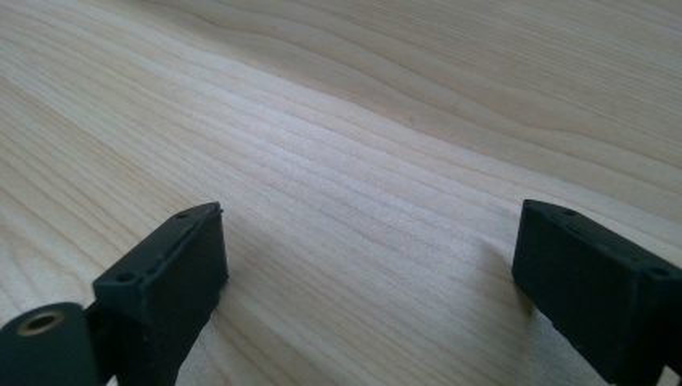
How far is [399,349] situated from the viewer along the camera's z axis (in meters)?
0.092

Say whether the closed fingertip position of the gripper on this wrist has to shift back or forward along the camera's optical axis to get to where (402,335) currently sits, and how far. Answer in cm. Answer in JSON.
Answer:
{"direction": "back", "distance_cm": 1.9}

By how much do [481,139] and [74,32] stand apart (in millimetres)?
175

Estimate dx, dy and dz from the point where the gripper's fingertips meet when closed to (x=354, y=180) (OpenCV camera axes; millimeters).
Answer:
(-4, -10, 4)

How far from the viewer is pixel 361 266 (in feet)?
0.335

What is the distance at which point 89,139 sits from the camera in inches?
4.87

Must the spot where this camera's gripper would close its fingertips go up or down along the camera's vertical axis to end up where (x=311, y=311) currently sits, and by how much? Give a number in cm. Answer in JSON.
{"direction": "down", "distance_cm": 2.6}

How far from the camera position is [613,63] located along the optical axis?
0.143m

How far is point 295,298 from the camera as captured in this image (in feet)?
0.321

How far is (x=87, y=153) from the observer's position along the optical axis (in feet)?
0.396

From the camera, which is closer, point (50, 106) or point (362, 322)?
point (362, 322)

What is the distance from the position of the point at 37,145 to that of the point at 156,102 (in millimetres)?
42

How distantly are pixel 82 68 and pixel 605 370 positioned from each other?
189 millimetres

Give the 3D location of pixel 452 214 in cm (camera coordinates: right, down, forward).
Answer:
(3.5, 0.7, 11.0)

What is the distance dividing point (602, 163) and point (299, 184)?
10.4cm

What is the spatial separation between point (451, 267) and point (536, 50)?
4.15 inches

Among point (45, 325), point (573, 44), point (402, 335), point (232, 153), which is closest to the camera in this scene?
point (45, 325)

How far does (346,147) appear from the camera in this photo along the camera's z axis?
0.402 feet

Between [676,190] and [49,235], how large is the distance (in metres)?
0.200

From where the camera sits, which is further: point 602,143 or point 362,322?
point 602,143

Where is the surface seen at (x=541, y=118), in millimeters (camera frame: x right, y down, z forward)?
(74, -28, 129)

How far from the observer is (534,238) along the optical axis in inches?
3.06

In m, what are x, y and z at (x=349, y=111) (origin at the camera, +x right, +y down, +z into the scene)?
(0.004, -0.030, 0.130)

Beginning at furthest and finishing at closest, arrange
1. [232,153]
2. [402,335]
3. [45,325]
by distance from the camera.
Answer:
[232,153]
[402,335]
[45,325]

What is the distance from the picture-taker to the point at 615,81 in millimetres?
138

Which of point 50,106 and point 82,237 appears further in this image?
point 50,106

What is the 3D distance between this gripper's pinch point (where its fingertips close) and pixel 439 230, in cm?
2.3
